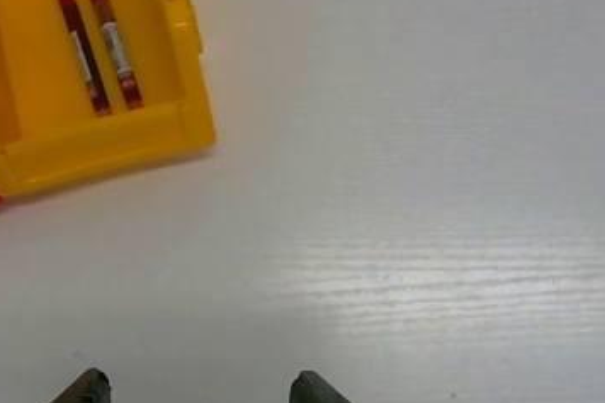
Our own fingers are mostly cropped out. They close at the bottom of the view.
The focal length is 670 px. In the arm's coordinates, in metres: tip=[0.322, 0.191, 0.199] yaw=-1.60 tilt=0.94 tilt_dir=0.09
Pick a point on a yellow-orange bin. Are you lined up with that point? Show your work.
Yellow-orange bin: pixel (7, 85)
Where the gripper would land if lowered straight down: (265, 361)
Gap right in the picture ≈ -0.141 m
Gap up in the picture ≈ 0.153 m
Picture right, in the arm's axes = (cos(yaw), sin(yaw)) = (cos(-1.60), sin(-1.60)) = (-0.029, -1.000)
Picture up, in the arm's axes = (-sin(yaw), cos(yaw)) = (1.000, -0.029)
Move = gap right * picture right + gap up * picture up = -0.141 * (-0.029, -1.000) + 0.153 * (1.000, -0.029) = (0.157, 0.137) m
Target = tip + move = (0.322, 0.191) + (0.157, 0.137) = (0.479, 0.328) m
Distance to move = sqrt(0.157^2 + 0.137^2) = 0.208 m
Lined up (within 0.02 m)? 0.208 >= 0.02, so no
